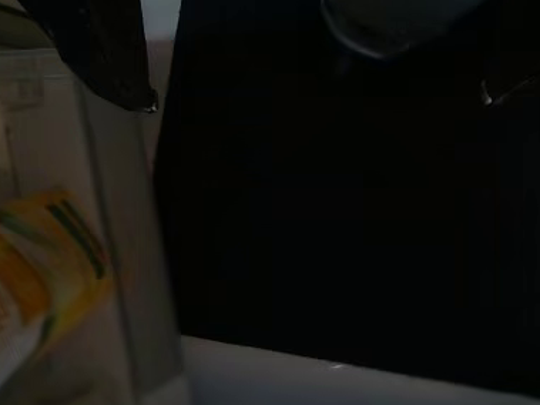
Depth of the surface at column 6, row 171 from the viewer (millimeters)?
353 millimeters

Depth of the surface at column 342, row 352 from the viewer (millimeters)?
751 millimeters

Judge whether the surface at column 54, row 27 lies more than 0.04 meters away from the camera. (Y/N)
Y

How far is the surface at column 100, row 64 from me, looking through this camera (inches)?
3.5 inches

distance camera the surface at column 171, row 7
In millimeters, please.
690 millimeters

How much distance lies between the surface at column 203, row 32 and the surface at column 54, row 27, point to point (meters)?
0.638 meters

